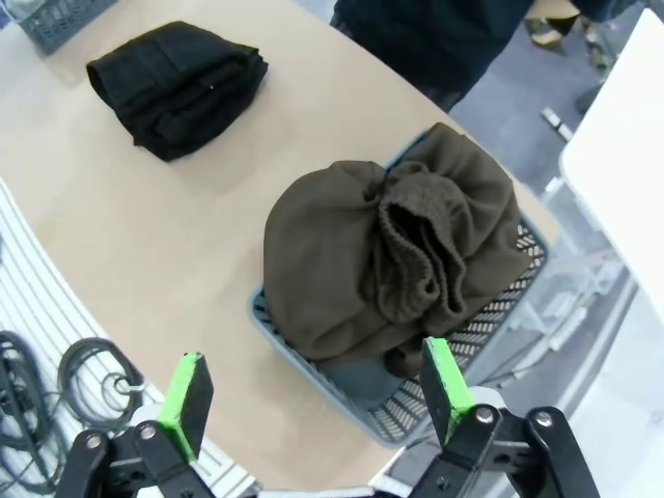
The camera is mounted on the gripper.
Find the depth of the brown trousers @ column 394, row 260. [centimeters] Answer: 37.5
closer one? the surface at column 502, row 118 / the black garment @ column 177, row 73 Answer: black garment @ column 177, row 73
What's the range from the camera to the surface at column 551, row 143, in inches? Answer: 64.4
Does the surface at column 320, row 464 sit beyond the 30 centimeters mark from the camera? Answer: Yes
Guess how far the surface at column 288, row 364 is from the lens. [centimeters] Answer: 47.3
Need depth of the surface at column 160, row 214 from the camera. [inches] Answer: 19.3
